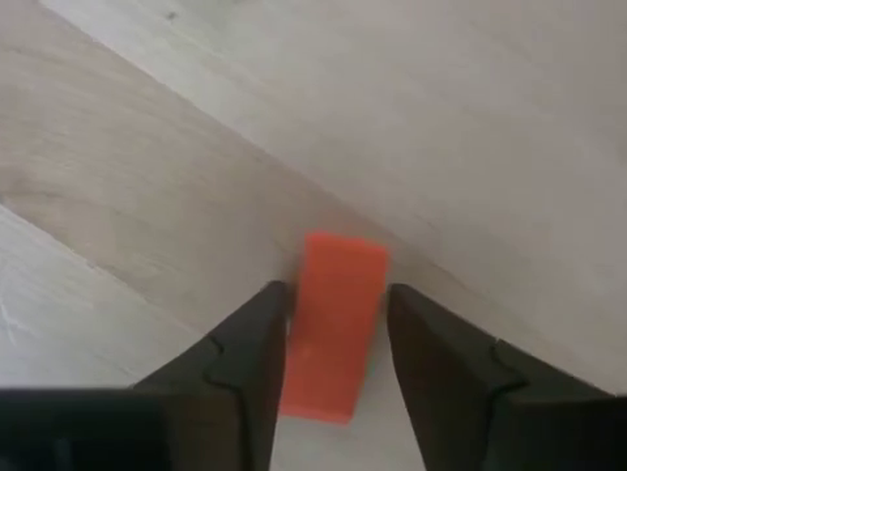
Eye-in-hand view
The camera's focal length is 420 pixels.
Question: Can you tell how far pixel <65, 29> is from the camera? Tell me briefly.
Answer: 90 millimetres or so.

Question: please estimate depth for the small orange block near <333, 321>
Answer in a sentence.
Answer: It's about 102 millimetres away.

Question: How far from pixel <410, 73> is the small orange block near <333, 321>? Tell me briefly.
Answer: About 59 millimetres, straight-line.

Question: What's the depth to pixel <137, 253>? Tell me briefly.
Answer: Around 97 millimetres.

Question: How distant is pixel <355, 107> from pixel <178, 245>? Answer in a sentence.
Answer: I'd say 51 millimetres.

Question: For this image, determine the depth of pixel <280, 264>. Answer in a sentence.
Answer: I'd say 98 millimetres.

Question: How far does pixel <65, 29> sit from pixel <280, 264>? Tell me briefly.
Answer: Best guess: 71 millimetres.

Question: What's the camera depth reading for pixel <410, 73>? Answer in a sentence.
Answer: It's about 93 millimetres away.

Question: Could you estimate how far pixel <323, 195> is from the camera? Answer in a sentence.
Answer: It's roughly 96 millimetres from the lens.

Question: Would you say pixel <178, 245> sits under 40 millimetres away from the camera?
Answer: No

